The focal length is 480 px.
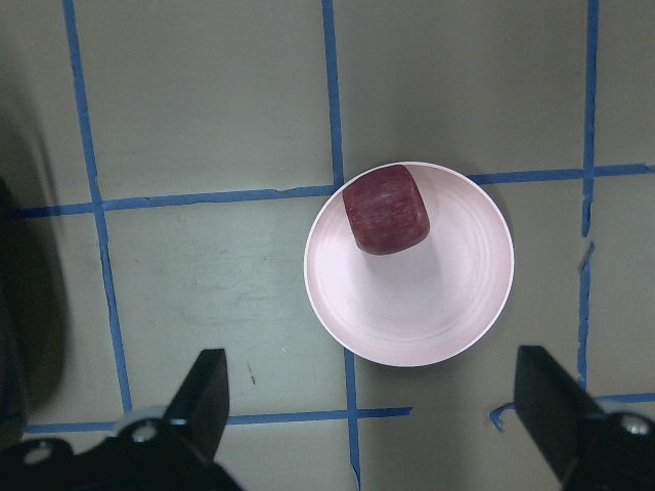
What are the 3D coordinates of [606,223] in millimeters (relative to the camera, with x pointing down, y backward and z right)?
(-20, -468, 265)

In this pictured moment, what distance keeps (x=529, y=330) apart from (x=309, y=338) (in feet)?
0.739

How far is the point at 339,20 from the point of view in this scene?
1.434ft

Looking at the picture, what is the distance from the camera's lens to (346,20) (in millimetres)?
437

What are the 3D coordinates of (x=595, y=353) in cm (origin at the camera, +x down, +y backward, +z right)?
(11.3, -49.2, 26.7)

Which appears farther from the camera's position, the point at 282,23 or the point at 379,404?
the point at 379,404

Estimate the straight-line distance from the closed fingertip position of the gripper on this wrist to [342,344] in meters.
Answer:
0.309

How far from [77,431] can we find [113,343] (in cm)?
11.3

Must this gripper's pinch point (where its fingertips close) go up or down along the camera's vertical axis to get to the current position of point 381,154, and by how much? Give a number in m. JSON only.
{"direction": "up", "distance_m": 0.124}

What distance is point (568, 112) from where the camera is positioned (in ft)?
1.473

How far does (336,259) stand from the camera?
1.541ft

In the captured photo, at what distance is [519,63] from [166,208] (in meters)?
0.362

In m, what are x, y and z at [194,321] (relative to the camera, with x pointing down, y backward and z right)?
(0.080, -0.492, -0.145)

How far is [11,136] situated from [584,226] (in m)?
0.563

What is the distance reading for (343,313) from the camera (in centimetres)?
47.6

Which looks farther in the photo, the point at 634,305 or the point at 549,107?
the point at 634,305

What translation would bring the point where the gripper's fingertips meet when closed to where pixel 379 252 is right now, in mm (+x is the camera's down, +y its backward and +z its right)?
(-31, -252, 26)

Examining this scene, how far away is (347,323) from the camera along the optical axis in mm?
477

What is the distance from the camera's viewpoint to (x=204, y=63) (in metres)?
0.446

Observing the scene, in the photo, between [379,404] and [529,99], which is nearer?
[529,99]

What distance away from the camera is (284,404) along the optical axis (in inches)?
19.98

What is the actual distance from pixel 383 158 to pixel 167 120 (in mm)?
209

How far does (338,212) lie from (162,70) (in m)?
0.212

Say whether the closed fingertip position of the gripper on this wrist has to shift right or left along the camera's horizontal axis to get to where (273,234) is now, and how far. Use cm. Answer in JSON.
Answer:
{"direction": "left", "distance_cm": 7.3}

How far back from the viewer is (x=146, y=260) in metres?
0.481
